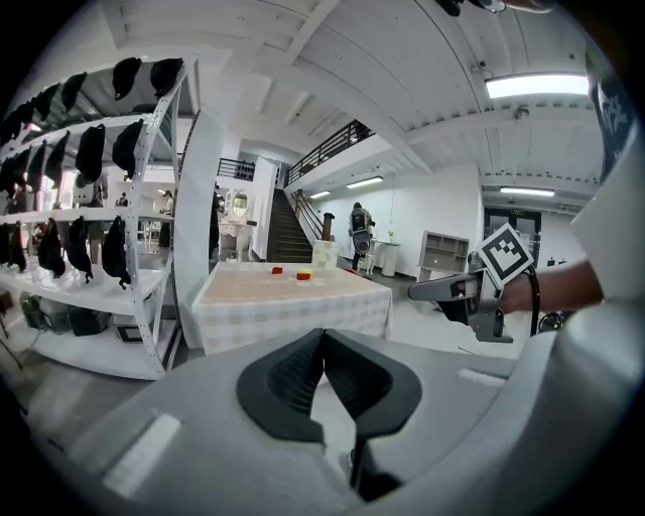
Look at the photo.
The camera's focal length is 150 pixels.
What's the depth to the spot at pixel (239, 159)? I need it in metres. Digits only.
Answer: 5.29
Does the camera see the spot at pixel (357, 200) from a shorter distance than the spot at pixel (453, 289)?
Answer: No.
Along the viewing direction, how far away is the spot at pixel (370, 185)? I need it in metres. Digits only.
Answer: 4.03
Looking at this photo, what's the depth of the spot at pixel (302, 288)? I need it in metres. Digits only.
Answer: 0.58
Which has the lower depth value, the spot at pixel (430, 321) or the spot at pixel (331, 116)?
Answer: spot at pixel (430, 321)
In three-dimensional space, how far apart are the spot at pixel (239, 159) and the spot at pixel (302, 288)? I need it in metres. Digits only.
Answer: 7.11
